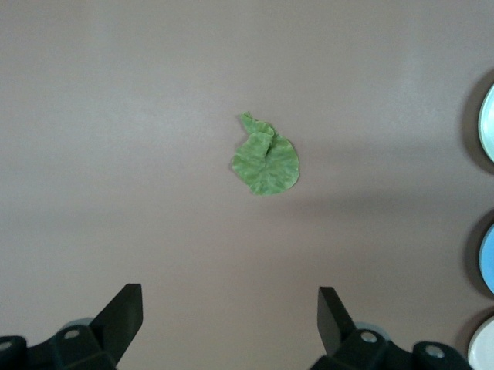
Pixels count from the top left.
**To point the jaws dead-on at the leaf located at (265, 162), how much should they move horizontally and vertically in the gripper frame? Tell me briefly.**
About 1.4 inches right and 3.0 inches up.

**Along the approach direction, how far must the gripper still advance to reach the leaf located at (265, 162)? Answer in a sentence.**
I'd say 14.1 inches.

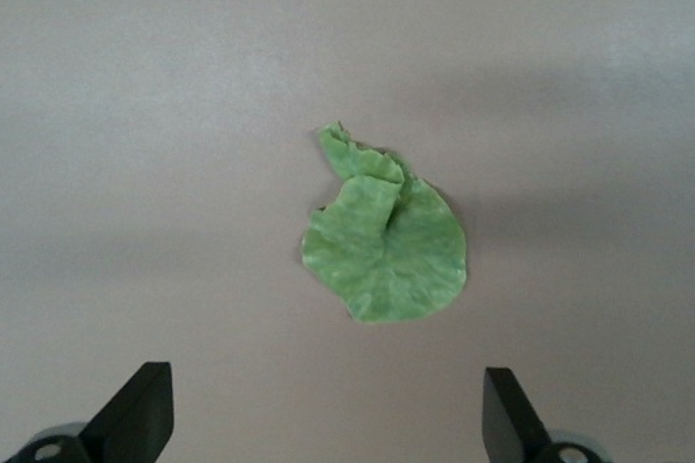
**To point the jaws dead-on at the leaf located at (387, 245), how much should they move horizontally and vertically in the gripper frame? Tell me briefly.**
About 1.1 inches right and 0.3 inches up.

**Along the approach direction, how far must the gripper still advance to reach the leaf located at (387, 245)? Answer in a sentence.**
I'd say 8.1 inches.

